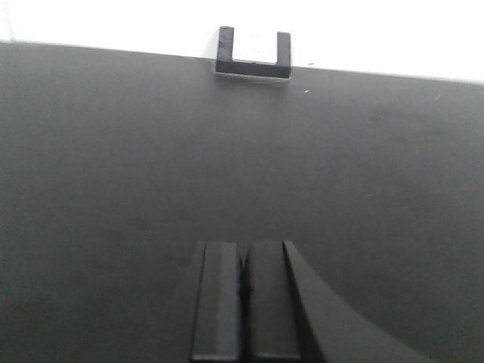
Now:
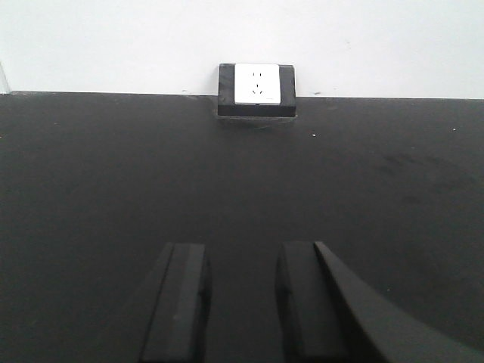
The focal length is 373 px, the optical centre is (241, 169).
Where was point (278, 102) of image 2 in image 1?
[274, 62]
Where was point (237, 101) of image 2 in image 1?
[234, 58]
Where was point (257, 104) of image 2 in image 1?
[254, 63]
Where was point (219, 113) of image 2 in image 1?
[217, 70]
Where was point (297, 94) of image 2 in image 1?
[292, 61]
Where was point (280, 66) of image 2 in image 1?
[278, 32]
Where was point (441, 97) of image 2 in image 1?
[426, 76]
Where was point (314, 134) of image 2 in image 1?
[307, 91]
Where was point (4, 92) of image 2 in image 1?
[9, 41]
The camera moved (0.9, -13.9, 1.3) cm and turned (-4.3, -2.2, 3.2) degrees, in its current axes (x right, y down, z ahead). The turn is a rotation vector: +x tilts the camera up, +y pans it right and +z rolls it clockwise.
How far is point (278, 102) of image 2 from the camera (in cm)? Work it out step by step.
Same point in image 1: (274, 62)
Lens distortion: small
With the camera's turn undone = (274, 62) rotated by (4.3, 2.2, -3.2) degrees = (282, 28)
Parallax in y = 28 - 102 = -74 px
Pixels from centre = 28 - 169 = -141 px
Depth = (focal length * move down - pixels from centre * move ahead) / parallax = (373 * (-13.9) - (-141) * 1.3) / (-74) = (-5184.7 - (-183.3)) / (-74) = -5001.4 / (-74) = 67.6 cm
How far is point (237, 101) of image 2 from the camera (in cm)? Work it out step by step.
Same point in image 1: (234, 58)
Lens distortion: small
With the camera's turn undone = (234, 58) rotated by (4.3, 2.2, -3.2) degrees = (241, 27)
Parallax in y = 27 - 101 = -74 px
Pixels from centre = 27 - 169 = -142 px
Depth = (focal length * move down - pixels from centre * move ahead) / parallax = (373 * (-13.9) - (-142) * 1.3) / (-74) = (-5184.7 - (-184.6)) / (-74) = -5000.1 / (-74) = 67.6 cm
